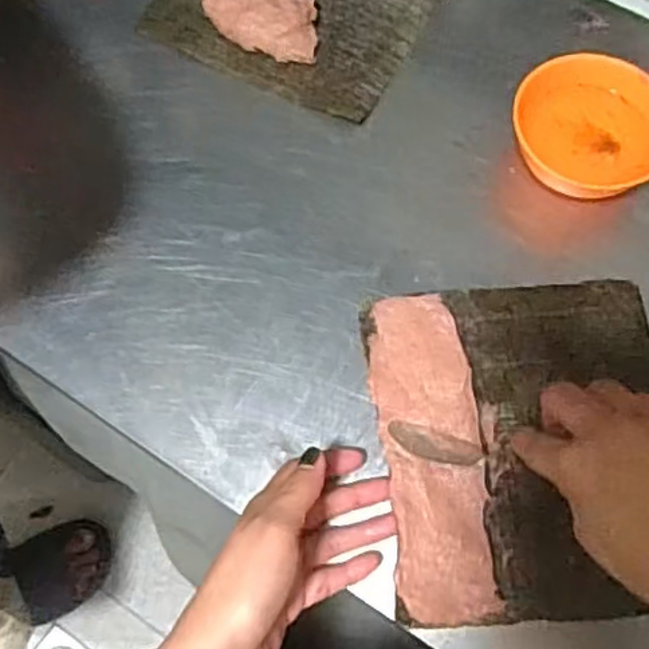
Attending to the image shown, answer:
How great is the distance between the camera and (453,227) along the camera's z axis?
1.795 feet

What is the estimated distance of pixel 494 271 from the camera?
1.755ft

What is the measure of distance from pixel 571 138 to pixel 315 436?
0.912ft

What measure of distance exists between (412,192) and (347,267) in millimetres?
74

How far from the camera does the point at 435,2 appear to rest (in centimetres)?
61.8

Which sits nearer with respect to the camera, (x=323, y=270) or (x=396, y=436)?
(x=396, y=436)

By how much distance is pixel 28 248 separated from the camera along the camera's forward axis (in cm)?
59.6

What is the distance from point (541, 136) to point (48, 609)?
1054mm

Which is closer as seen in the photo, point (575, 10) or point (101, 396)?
point (101, 396)

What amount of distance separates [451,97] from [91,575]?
986 mm

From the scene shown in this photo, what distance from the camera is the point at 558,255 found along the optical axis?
1.760ft

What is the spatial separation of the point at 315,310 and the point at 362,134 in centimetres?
14.2

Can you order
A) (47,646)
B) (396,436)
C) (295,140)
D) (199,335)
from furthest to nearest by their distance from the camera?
1. (47,646)
2. (295,140)
3. (199,335)
4. (396,436)

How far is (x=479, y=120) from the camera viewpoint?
0.57 metres

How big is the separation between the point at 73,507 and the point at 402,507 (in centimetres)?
94.6

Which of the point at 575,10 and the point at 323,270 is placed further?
the point at 575,10

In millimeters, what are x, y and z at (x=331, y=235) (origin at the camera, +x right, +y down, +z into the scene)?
(5, -62, 544)

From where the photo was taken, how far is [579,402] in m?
0.38

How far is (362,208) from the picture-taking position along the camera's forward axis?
55.1 centimetres

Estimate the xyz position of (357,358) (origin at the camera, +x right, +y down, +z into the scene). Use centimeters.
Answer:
(2.1, 2.2, 51.2)

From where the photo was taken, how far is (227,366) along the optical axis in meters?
0.51

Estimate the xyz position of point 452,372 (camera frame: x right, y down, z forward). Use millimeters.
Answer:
(80, 29, 496)

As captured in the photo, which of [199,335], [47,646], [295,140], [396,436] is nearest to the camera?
[396,436]
